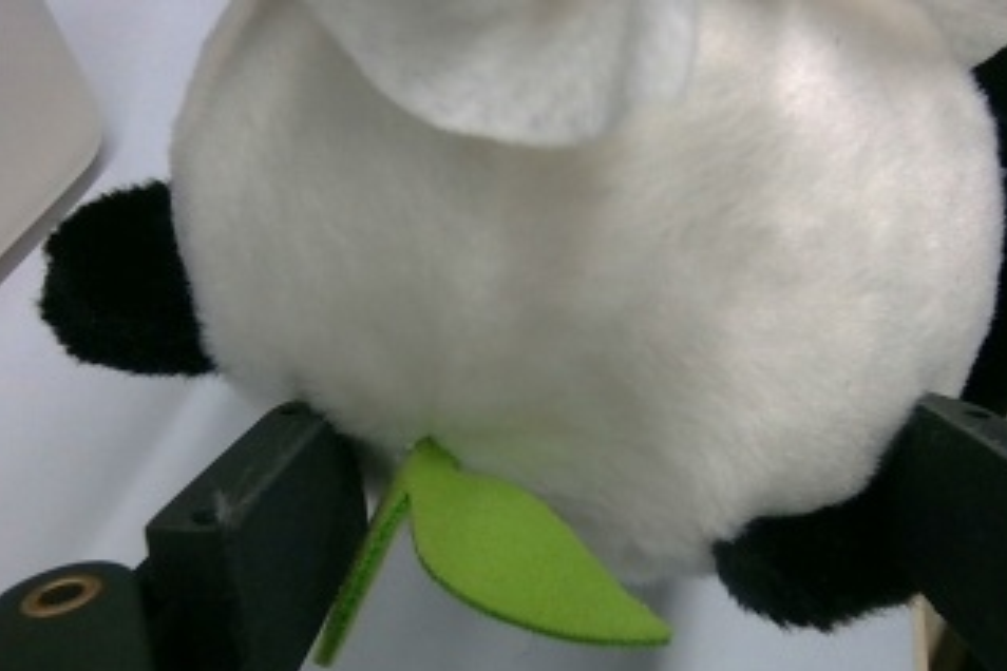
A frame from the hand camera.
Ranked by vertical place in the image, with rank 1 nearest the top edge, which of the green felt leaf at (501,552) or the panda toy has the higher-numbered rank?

The green felt leaf

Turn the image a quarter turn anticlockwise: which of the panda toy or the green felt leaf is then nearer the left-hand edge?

The panda toy

